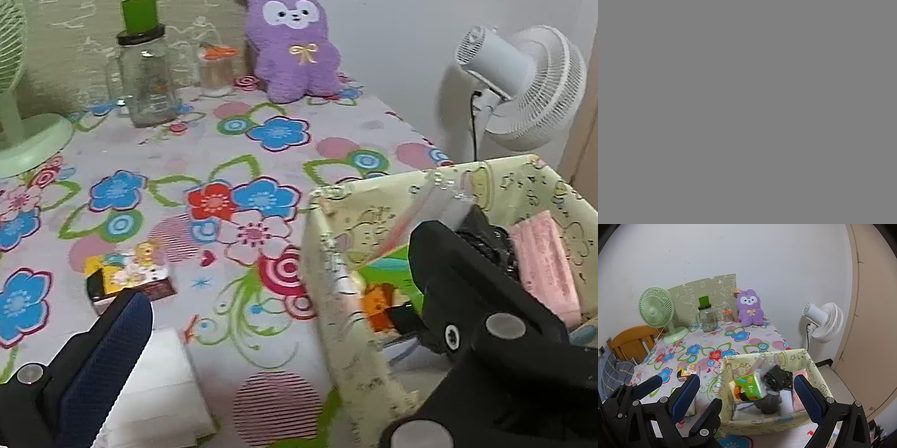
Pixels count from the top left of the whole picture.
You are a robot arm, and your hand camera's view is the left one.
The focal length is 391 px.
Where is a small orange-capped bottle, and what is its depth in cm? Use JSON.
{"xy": [215, 69], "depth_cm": 57.9}
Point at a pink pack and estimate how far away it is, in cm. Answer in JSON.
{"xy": [546, 260], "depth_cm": 24.5}
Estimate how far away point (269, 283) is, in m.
0.30
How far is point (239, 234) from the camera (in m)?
0.35
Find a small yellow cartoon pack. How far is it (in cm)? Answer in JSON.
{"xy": [131, 270], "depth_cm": 28.0}
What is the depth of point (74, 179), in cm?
42.6
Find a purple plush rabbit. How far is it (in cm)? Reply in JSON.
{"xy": [292, 39], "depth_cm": 55.7}
